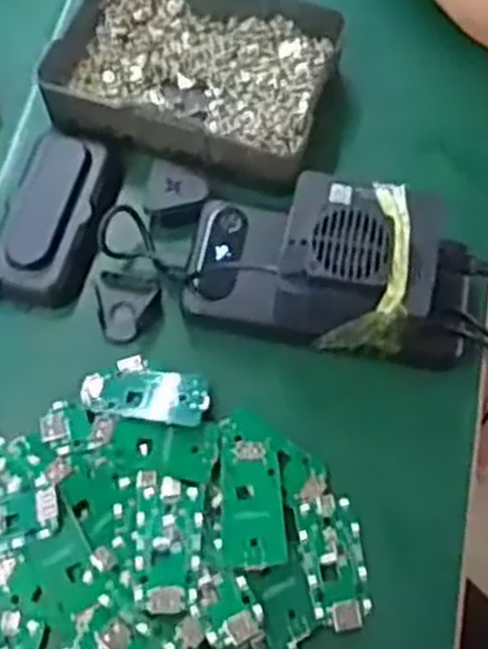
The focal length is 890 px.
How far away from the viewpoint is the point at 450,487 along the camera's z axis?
0.47 meters

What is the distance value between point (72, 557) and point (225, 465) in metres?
0.09

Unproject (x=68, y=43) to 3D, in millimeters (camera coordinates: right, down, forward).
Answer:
(-105, -169, 536)

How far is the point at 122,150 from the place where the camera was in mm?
532

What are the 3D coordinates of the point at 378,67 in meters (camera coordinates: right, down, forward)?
(0.088, -0.168, 0.568)

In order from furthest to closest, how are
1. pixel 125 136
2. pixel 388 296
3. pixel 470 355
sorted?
pixel 125 136 → pixel 470 355 → pixel 388 296

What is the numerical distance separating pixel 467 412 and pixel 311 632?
0.14 m

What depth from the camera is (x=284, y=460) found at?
463 millimetres

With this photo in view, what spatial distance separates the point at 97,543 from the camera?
434mm

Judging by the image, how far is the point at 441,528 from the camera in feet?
1.50

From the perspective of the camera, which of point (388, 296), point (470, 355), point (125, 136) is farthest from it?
point (125, 136)

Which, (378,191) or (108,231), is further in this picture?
(108,231)

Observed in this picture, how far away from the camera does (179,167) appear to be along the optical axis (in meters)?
0.52

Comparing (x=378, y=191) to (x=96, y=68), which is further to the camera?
(x=96, y=68)

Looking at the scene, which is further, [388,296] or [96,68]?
[96,68]

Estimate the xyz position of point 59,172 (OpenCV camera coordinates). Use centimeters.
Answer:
(-10.4, -8.7, 50.9)

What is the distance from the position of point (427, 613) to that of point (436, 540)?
3.7 cm

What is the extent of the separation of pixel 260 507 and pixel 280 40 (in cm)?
28.8

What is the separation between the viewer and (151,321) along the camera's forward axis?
0.50 meters

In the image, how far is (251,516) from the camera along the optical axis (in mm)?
445

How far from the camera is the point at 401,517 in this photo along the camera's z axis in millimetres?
463

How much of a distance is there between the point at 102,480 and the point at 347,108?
0.922 feet

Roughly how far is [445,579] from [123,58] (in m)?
0.36
